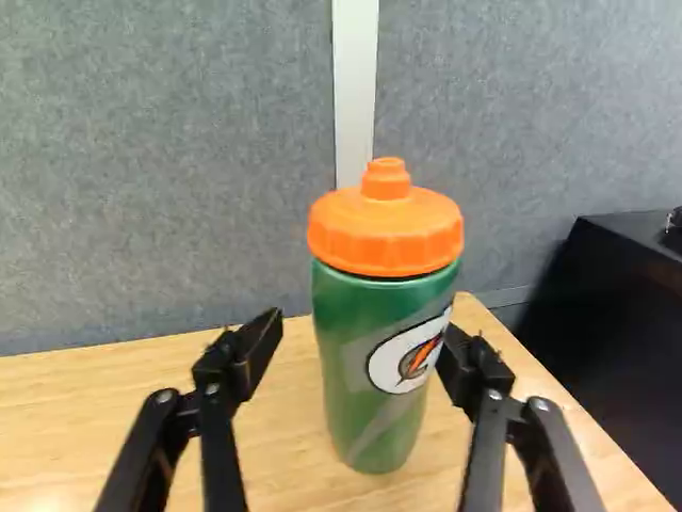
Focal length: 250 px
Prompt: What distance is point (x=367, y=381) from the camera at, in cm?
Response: 12.9 centimetres

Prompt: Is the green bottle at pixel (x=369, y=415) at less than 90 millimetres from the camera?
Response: no

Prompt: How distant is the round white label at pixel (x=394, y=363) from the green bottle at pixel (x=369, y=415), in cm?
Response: 4.6 centimetres

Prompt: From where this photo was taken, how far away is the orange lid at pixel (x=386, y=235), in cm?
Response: 9.0 centimetres

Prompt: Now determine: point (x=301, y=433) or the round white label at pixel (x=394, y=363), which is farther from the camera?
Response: point (x=301, y=433)

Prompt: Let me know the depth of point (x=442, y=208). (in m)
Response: 0.101 metres

